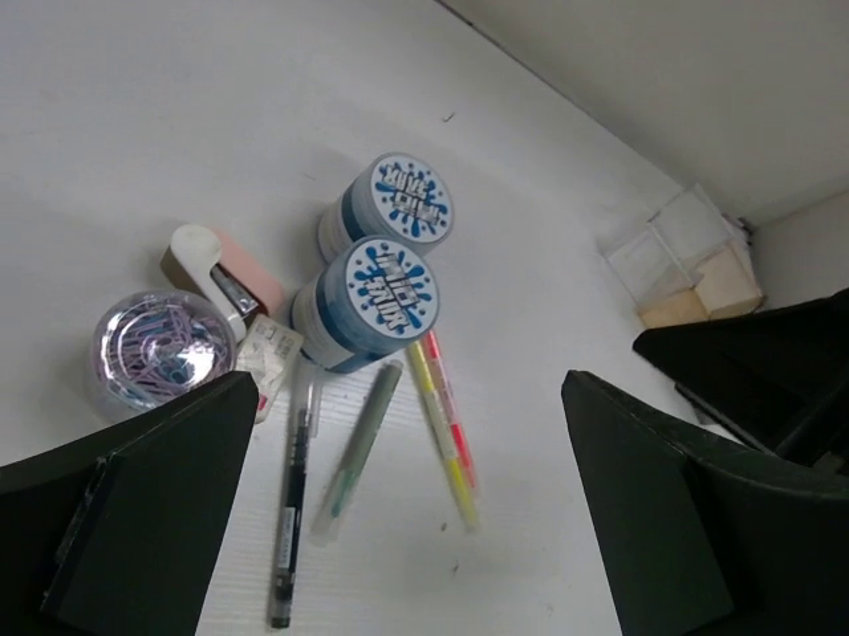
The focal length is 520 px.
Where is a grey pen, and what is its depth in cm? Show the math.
Location: (356, 451)
Endpoints: (319, 539), (395, 361)
Apparent size = sqrt((395 - 319)**2 + (539 - 361)**2) = 194 px
Real size ~ 11.7 cm
Distance from the camera = focal length * real size / apparent size = 520 * 11.7 / 194 = 31.4 cm
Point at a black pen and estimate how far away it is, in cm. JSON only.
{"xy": [289, 510], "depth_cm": 27.4}
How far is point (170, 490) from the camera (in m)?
0.101
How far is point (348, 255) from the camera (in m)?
0.273
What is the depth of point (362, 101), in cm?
41.1
